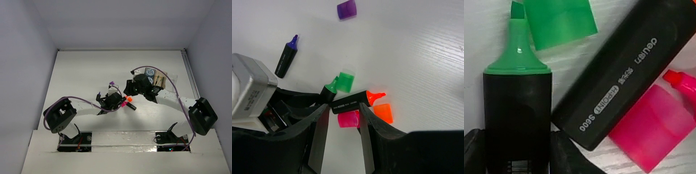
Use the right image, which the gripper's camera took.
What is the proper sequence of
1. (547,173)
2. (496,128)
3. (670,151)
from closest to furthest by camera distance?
1. (547,173)
2. (496,128)
3. (670,151)

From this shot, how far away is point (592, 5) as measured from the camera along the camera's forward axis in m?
0.151

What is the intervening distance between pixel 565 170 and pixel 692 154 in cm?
9.1

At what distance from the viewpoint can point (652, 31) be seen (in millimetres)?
144

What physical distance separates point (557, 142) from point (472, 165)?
0.039m

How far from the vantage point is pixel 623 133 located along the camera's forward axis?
15.0cm

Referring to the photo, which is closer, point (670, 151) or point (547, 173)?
point (547, 173)

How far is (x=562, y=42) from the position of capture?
13.6cm

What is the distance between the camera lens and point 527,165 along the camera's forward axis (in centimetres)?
13.7

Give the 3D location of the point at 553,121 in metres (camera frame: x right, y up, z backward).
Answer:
(-0.011, -0.014, -0.146)

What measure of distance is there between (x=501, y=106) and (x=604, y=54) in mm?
46

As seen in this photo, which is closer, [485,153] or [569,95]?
[485,153]

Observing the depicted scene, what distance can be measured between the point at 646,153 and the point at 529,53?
0.064m

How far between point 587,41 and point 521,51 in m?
0.031

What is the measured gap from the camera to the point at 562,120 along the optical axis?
0.144 m

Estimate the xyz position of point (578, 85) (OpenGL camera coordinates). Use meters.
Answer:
(-0.001, 0.001, -0.145)

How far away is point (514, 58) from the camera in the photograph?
0.133m

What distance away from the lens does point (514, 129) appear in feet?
0.438

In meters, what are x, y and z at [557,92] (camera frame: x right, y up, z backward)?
(-0.010, -0.002, -0.151)

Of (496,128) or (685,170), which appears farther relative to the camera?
(685,170)

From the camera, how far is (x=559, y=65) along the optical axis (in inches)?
5.91

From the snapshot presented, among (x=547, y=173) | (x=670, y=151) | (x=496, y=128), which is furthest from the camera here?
(x=670, y=151)

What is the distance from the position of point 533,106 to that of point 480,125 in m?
0.027
